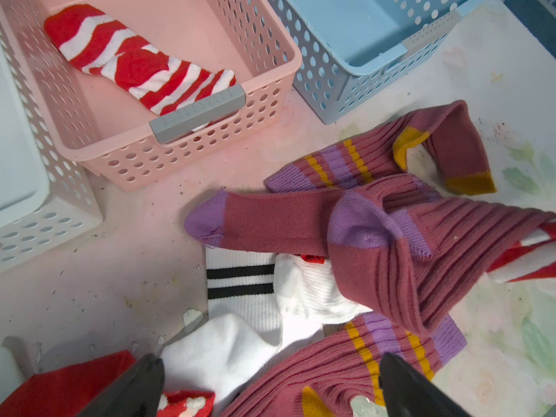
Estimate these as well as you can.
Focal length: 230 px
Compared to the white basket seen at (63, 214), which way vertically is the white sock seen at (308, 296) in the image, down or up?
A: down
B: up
A
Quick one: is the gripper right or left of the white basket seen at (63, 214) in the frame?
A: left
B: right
B
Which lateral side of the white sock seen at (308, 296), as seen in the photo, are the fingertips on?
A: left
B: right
A
